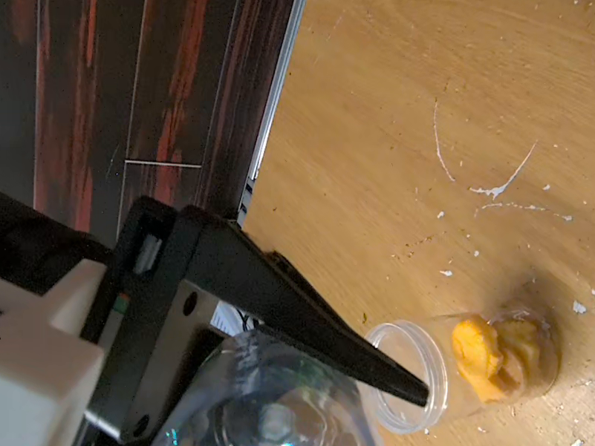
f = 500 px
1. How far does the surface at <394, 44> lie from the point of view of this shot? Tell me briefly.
Roughly 48.4 cm from the viewpoint.
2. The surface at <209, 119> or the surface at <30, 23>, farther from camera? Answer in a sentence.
It would be the surface at <209, 119>.
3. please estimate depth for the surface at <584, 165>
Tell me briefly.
35.0 cm or so.
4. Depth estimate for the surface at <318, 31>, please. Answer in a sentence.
I'd say 57.2 cm.
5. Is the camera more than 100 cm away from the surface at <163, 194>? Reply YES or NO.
NO
